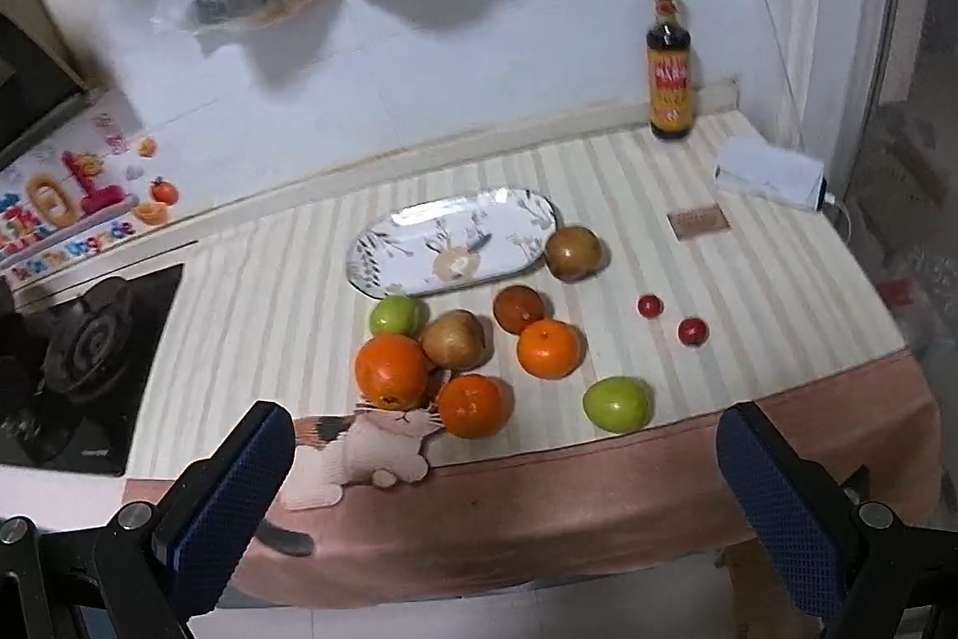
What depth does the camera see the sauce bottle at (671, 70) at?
Roughly 62.5 cm.
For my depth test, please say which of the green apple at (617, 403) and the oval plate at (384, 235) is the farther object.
The oval plate.
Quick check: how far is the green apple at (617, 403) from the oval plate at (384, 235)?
Roughly 39.4 cm.
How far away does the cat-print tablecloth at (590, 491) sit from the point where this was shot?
Roughly 41.9 cm.
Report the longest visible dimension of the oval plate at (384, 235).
Roughly 27.9 cm.
